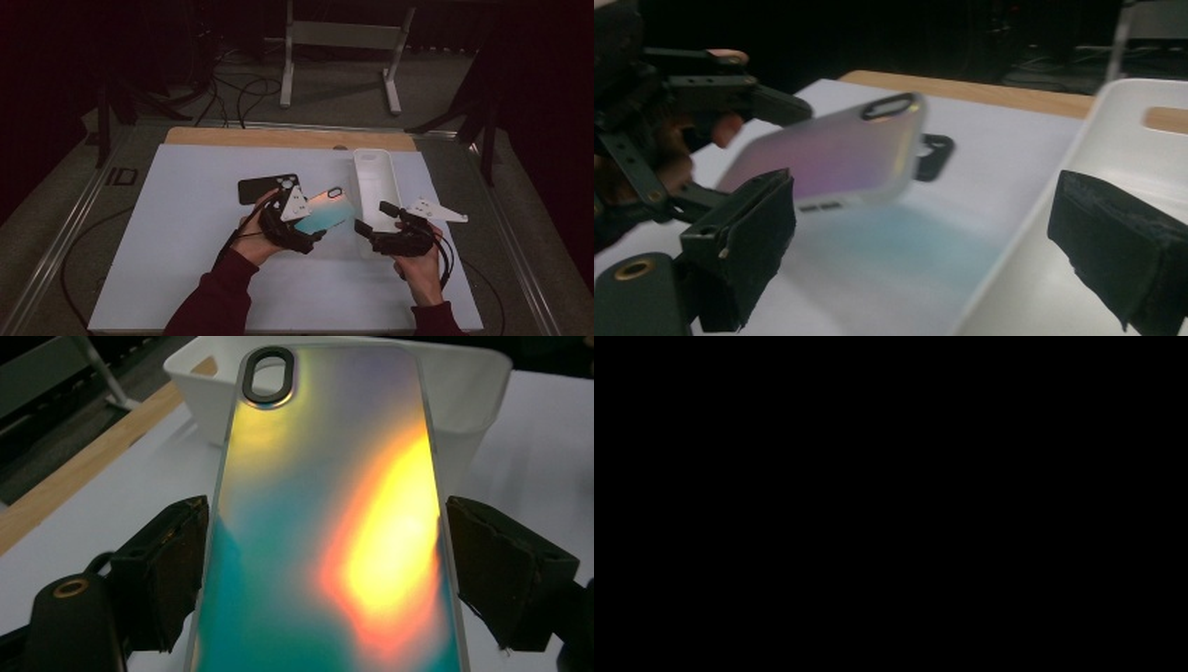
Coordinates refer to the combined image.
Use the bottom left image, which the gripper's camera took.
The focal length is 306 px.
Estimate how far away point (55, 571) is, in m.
0.271
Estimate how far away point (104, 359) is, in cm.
191.6
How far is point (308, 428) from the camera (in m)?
0.097
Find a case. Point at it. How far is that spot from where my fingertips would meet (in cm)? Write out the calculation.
Where the fingertips would meet: pixel (323, 524), depth ≈ 11.4 cm
Case: pixel (330, 510), depth ≈ 8.5 cm
Ahead = object depth − fingertip depth = 8.5 − 11.4 = -2.9 cm
Right of the fingertips ≈ 0.0 cm
Down from the fingertips ≈ -0.6 cm
Straight-line distance = √(ahead² + right² + down²) = √((-2.9)² + 0.0² + (-0.6)²) = 3.0 cm
